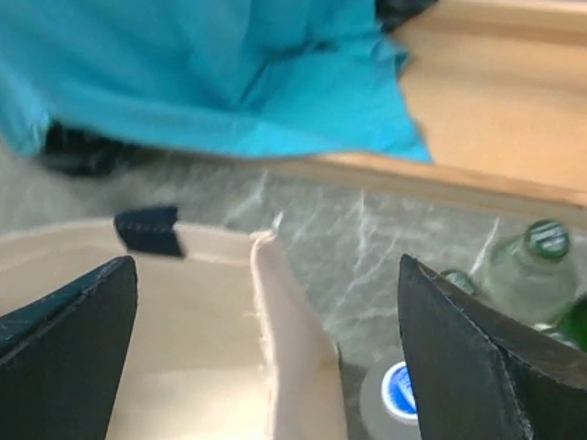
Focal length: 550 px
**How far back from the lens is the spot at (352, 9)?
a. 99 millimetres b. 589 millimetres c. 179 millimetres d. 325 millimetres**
b

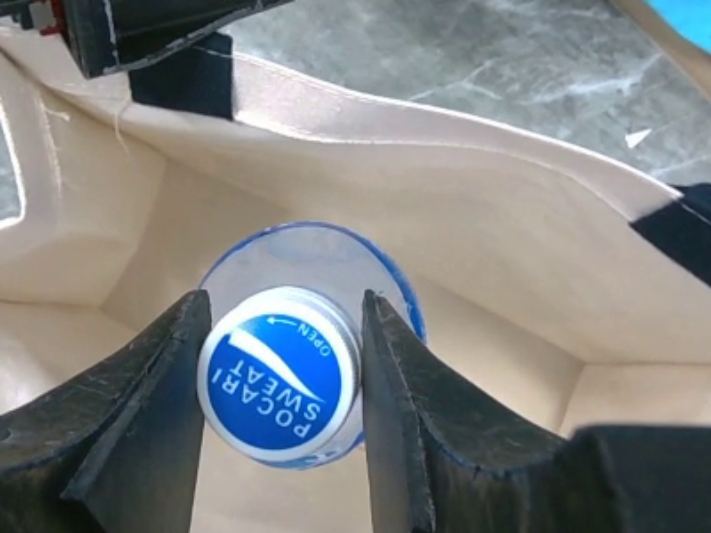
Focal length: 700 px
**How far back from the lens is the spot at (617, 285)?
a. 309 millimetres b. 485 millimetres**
a

